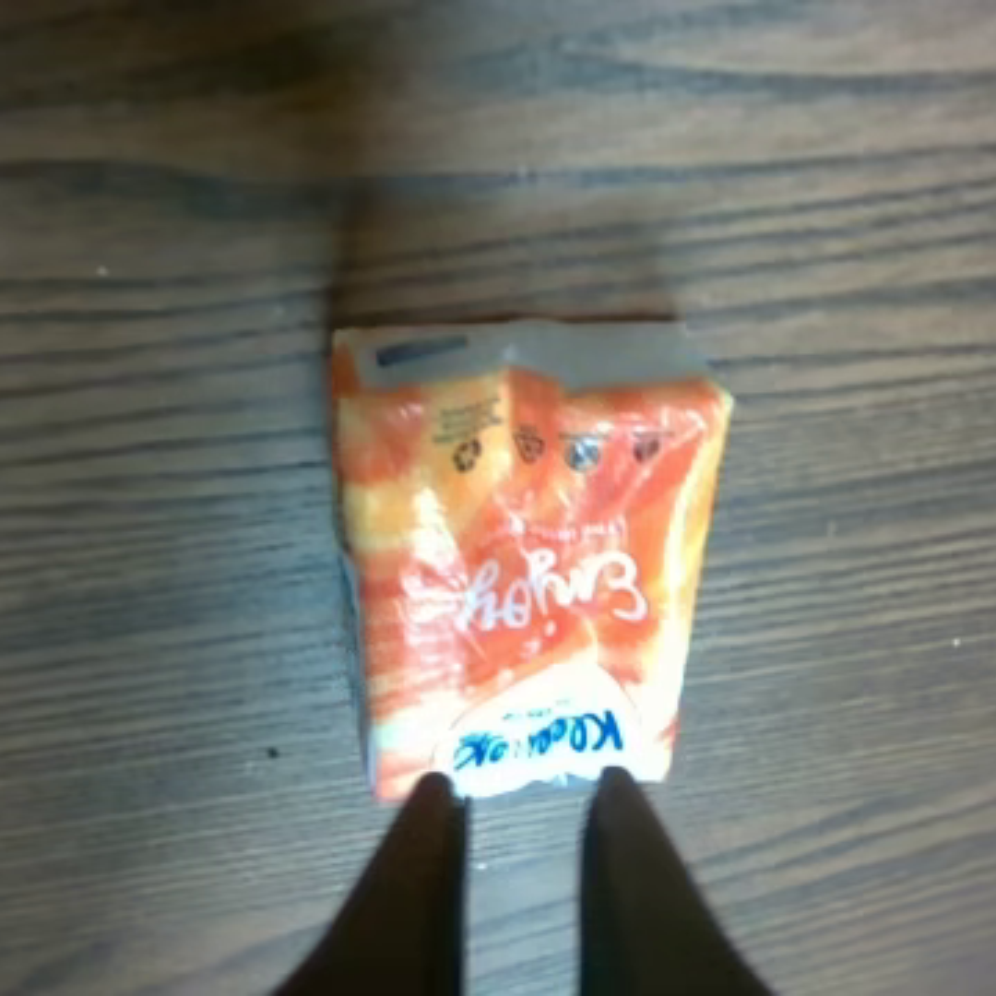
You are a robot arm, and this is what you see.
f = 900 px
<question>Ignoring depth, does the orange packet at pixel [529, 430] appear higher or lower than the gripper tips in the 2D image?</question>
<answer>In the 2D image, the orange packet at pixel [529, 430] appears higher than the gripper tips.</answer>
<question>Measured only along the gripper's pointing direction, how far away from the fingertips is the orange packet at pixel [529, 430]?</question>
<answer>The orange packet at pixel [529, 430] is 3.9 cm ahead.</answer>
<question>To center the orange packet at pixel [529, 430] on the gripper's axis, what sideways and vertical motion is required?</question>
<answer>Aligning the claw with the orange packet at pixel [529, 430] in gripper coordinates takes 0.3 cm right and 2.9 cm up.</answer>
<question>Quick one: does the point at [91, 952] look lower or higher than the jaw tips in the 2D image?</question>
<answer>The point at [91, 952] is lower in the 2D image.</answer>
